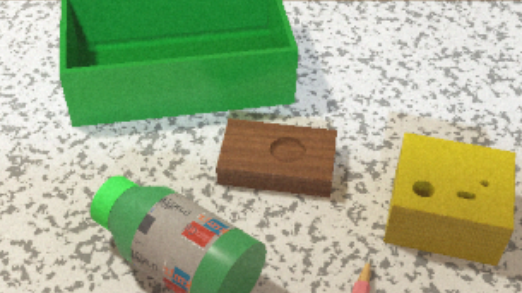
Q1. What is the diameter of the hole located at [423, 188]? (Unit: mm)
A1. 12 millimetres

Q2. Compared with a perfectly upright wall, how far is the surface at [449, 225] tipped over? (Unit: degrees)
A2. 1°

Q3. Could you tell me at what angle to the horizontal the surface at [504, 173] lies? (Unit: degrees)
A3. 0°

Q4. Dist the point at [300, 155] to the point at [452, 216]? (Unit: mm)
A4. 103 millimetres

